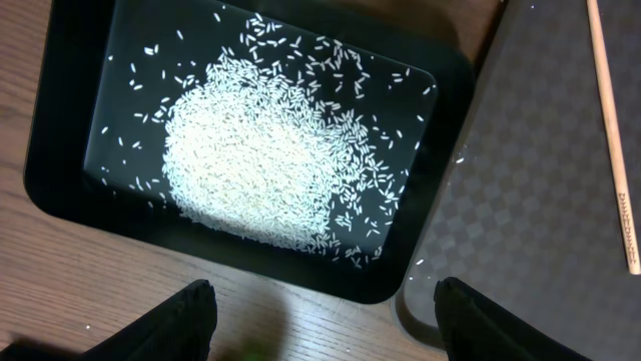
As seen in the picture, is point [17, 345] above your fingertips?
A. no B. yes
A. no
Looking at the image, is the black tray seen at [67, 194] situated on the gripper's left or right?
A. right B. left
B. left
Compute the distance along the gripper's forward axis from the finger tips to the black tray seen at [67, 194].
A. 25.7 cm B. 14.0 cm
B. 14.0 cm
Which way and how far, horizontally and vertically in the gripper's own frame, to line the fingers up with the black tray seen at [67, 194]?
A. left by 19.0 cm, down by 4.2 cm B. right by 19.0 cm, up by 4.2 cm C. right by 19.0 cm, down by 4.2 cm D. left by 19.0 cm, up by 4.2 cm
A. left by 19.0 cm, down by 4.2 cm
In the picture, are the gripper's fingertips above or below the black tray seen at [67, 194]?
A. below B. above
A. below
